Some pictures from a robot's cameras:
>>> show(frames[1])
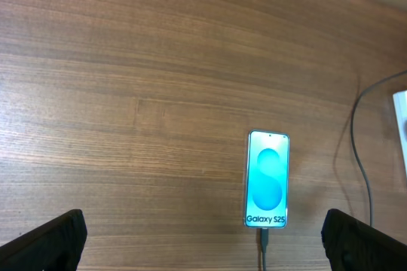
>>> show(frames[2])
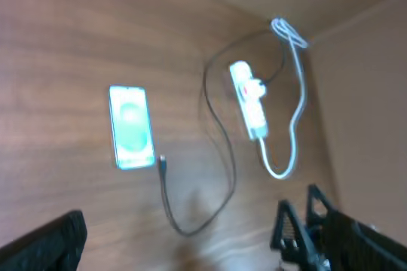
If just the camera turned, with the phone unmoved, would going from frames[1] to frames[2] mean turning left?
no
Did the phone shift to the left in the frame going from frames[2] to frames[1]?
no
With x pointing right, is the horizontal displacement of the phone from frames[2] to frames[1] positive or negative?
positive
